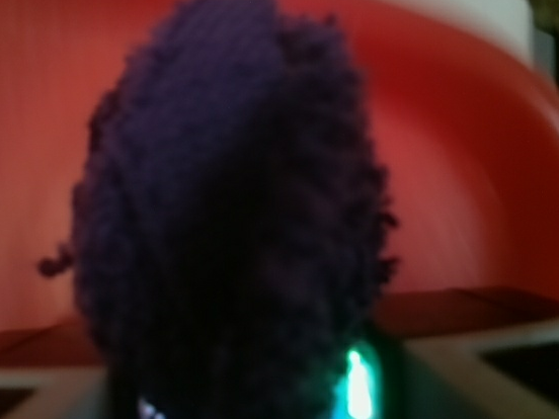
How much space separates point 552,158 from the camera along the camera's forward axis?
0.246ft

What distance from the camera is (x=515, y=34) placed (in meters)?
0.099

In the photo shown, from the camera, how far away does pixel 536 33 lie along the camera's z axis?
0.101 m

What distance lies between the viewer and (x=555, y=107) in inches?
2.85

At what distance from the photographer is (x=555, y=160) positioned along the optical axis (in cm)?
7.5
